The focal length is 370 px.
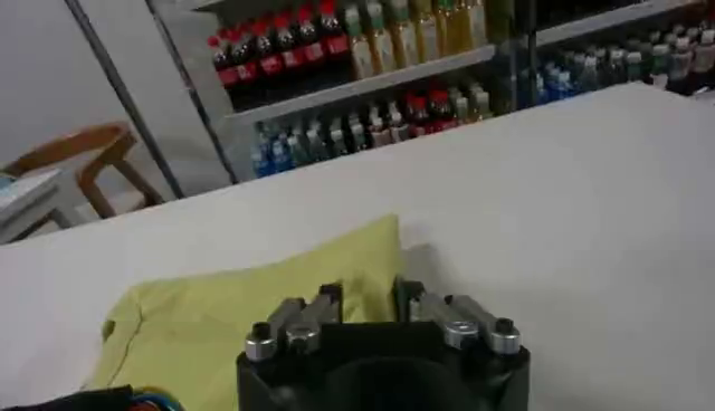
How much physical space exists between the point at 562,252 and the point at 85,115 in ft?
7.17

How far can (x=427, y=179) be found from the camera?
16.54 inches

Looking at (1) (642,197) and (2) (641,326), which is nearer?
(2) (641,326)

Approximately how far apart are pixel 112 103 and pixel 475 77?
1.66 m

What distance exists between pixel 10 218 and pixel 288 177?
733 mm

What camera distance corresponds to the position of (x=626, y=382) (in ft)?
0.63

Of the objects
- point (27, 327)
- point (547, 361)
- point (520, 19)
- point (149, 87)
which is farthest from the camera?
point (149, 87)

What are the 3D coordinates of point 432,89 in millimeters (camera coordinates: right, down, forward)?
(245, -422, 1271)

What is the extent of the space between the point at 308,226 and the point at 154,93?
1718mm

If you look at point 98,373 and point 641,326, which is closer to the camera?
point 641,326

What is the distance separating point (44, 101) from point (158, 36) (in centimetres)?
68.7

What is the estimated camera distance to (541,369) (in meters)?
0.21

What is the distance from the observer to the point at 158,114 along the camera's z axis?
178.7 cm

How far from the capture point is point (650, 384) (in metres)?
0.19

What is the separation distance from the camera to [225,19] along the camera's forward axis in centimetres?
136.3

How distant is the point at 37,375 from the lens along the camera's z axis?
1.032 feet

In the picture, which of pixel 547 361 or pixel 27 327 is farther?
pixel 27 327

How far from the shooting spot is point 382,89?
1.37 metres

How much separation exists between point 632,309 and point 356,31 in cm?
108.7

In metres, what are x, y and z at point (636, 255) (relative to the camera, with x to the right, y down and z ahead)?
(0.195, 0.030, 0.260)

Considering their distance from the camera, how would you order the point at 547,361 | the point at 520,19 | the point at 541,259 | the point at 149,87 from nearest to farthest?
the point at 547,361
the point at 541,259
the point at 520,19
the point at 149,87

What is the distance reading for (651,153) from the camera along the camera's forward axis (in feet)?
1.16

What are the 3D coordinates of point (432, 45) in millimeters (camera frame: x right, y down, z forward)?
(218, -511, 1127)
